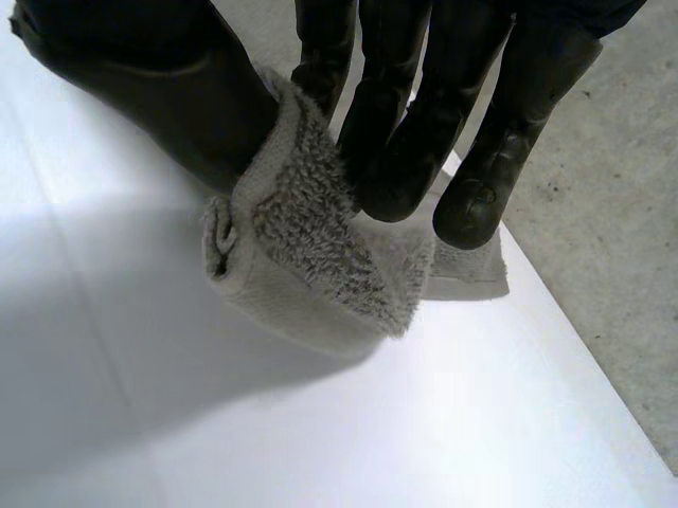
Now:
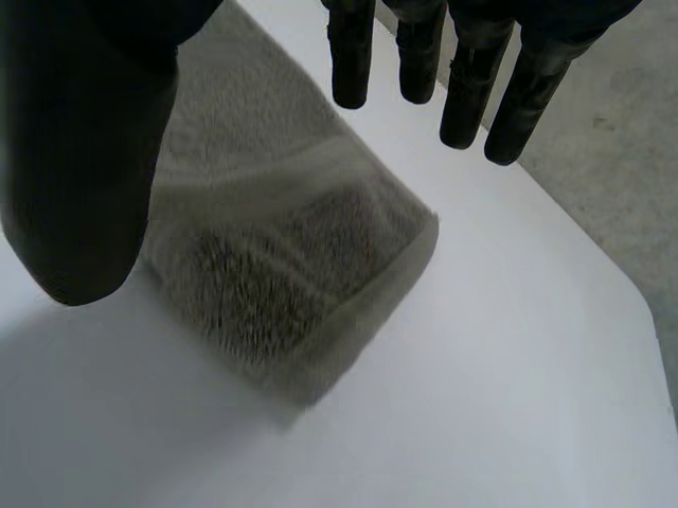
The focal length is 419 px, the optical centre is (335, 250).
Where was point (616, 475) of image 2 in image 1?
out of view
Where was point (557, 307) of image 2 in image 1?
out of view
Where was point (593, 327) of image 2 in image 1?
out of view
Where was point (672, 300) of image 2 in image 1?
out of view
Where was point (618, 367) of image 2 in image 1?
out of view
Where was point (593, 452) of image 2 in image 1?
out of view
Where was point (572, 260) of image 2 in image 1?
[639, 482]
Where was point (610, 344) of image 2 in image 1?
out of view
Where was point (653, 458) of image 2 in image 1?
out of view
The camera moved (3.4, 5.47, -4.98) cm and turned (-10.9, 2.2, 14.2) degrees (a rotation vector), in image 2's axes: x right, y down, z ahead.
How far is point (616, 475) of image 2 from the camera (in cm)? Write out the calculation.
Same point in image 1: out of view, so can't triangulate
Depth by eye ≈ 28.2 cm
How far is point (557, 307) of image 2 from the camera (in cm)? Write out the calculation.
Same point in image 1: out of view, so can't triangulate
Depth by eye ≈ 37.8 cm
